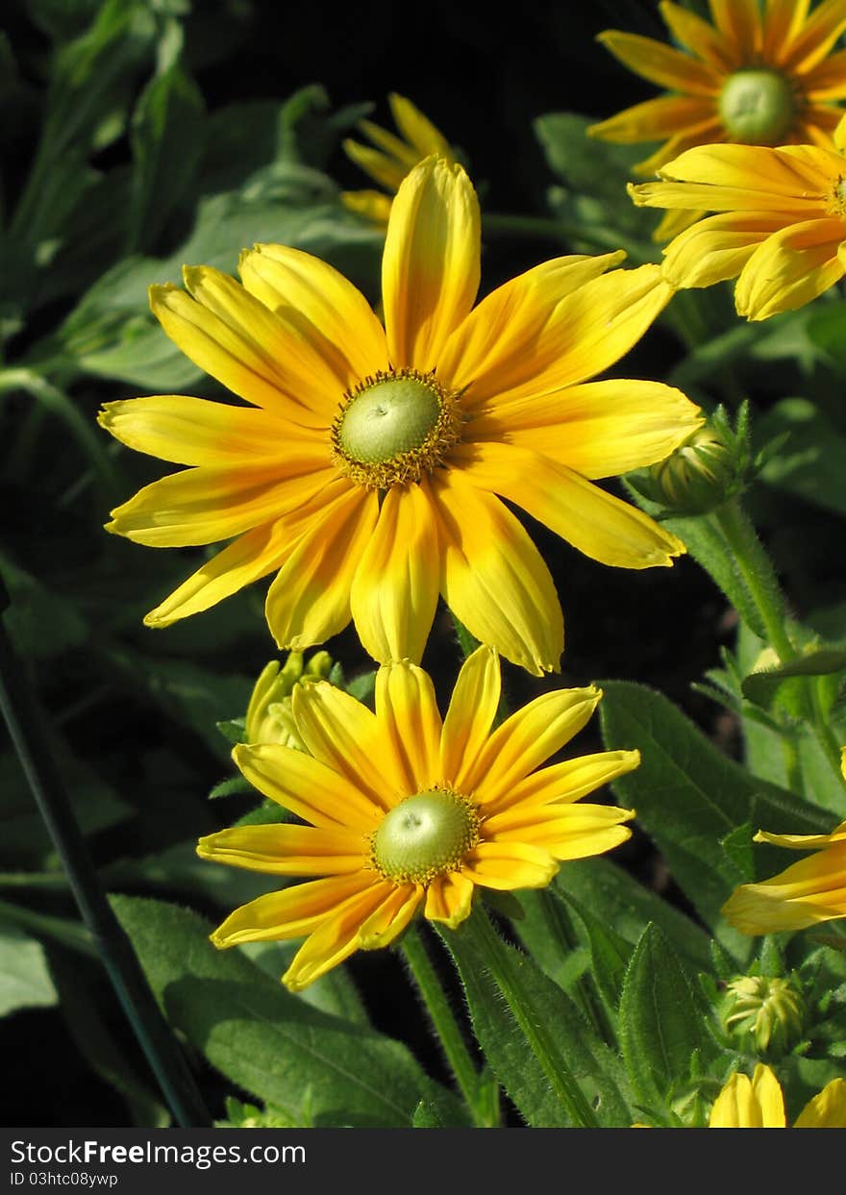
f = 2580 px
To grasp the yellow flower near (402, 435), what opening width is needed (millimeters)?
Best guess: 93 millimetres.
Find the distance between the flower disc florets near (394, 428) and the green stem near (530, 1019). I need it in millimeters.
Best guess: 97 millimetres.
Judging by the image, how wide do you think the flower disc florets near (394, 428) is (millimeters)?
Looks like 22 millimetres.
